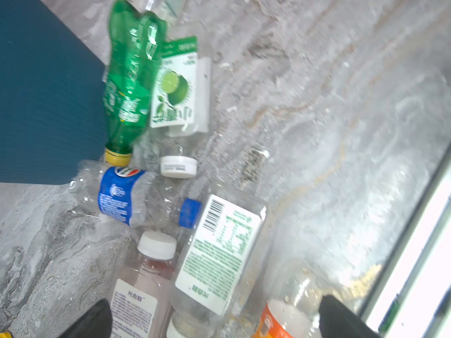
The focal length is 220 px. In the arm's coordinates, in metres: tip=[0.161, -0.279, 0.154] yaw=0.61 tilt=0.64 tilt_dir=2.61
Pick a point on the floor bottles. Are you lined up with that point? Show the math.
Floor bottles: pixel (220, 245)
Where the gripper would land if lowered vertically: (249, 258)
Gap right in the image ≈ -0.026 m
Gap up in the image ≈ 0.011 m
Image right, in the arm's axes = (cos(yaw), sin(yaw)) = (cos(0.61), sin(0.61)) = (0.820, 0.573)
Image up, in the arm's axes = (-sin(yaw), cos(yaw)) = (-0.573, 0.820)
Move = gap right × image right + gap up × image up = -0.026 × (0.820, 0.573) + 0.011 × (-0.573, 0.820) = (-0.028, -0.006) m
New position = tip + move = (0.161, -0.279) + (-0.028, -0.006) = (0.133, -0.285) m
Length of the move = √((-0.028)² + (-0.006)²) = 0.029 m
Lined up (within 0.02 m)? 0.029 ≥ 0.02, so no
